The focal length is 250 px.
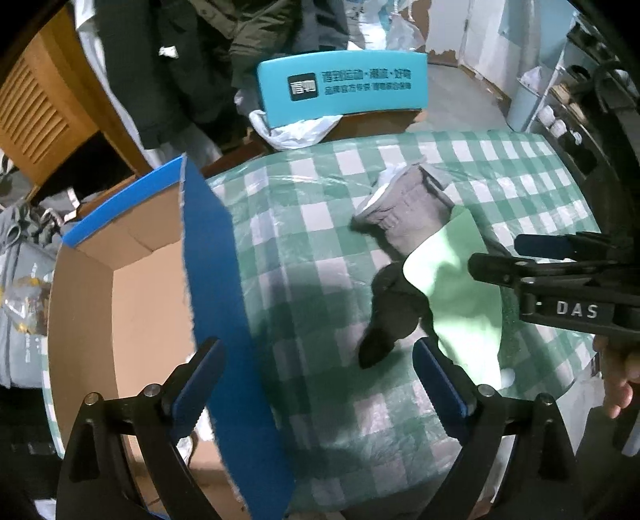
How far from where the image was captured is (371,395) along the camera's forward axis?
0.198 meters

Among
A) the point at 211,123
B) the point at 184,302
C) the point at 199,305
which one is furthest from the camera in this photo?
the point at 211,123

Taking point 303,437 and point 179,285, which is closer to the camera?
point 303,437

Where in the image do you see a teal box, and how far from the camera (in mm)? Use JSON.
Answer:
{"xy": [343, 85], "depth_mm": 361}

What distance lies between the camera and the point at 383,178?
0.246m

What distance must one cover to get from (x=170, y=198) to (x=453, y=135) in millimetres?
389

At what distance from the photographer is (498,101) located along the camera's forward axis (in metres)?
0.943

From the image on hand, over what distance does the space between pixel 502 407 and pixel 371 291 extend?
0.186m

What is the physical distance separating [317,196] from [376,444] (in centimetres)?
26.6

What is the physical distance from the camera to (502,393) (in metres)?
0.176

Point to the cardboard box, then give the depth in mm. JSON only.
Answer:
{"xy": [132, 303], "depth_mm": 256}

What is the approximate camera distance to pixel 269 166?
0.286 metres

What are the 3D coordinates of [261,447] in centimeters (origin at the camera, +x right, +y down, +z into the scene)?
(-4.2, 12.9, 14.0)

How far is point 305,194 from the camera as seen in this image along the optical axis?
0.274 meters

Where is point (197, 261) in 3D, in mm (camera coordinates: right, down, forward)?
(-83, -6, 153)

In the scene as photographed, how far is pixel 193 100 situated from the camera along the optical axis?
0.364 metres

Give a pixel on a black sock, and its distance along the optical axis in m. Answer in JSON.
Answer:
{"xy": [387, 315], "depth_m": 0.202}

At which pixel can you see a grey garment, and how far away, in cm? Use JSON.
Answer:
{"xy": [403, 212], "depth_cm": 19.8}

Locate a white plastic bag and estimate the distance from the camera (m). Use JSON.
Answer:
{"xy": [296, 128], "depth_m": 0.404}

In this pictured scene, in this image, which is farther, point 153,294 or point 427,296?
point 153,294

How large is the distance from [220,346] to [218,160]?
73.3 centimetres

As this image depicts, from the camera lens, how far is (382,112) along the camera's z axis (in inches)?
16.71

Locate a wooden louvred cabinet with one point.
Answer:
(36, 108)
